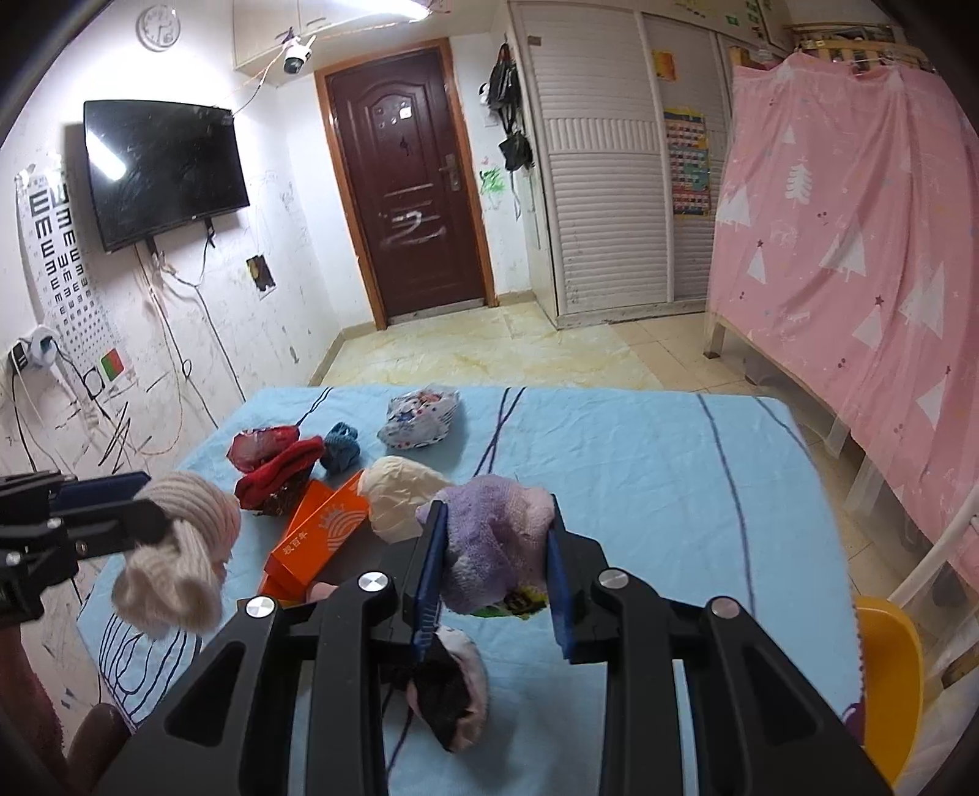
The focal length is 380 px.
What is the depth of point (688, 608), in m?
0.069
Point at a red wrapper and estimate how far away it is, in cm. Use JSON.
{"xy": [260, 444], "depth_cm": 24.3}
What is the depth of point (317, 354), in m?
2.159
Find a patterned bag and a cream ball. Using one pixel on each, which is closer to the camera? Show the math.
Patterned bag: pixel (423, 417), depth ≈ 26.3 cm
Cream ball: pixel (398, 496), depth ≈ 19.6 cm
Comparison: 19.6 < 26.3
Closer: cream ball
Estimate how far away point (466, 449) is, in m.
0.278
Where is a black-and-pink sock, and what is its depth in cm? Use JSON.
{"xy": [450, 692], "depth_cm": 11.2}
